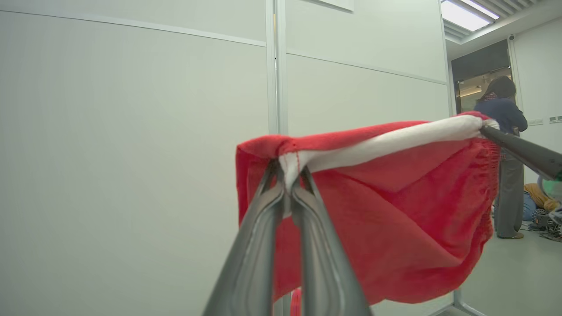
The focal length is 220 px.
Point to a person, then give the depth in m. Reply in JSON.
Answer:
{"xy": [505, 114], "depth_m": 1.923}

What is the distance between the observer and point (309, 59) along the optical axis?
2.530 ft

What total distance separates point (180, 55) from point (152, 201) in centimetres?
40.8

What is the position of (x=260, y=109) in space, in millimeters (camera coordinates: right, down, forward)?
(-62, -131, 680)

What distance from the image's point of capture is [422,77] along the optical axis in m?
1.008

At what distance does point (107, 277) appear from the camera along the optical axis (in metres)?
0.504

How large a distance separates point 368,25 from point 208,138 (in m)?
0.813

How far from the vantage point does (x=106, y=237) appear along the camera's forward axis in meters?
0.509

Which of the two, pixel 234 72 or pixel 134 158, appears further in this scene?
pixel 234 72

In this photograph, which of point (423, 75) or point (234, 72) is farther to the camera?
point (423, 75)

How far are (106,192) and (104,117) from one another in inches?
7.41

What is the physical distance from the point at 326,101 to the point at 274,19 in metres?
0.331

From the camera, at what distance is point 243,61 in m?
0.668

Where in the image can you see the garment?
(395,211)

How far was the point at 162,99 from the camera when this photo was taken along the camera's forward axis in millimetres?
576

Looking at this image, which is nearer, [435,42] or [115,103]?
[115,103]

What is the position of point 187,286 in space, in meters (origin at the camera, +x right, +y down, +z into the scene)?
(-0.250, 0.366, 0.569)

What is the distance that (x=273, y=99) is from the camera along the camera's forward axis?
704mm

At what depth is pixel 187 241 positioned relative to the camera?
577 mm
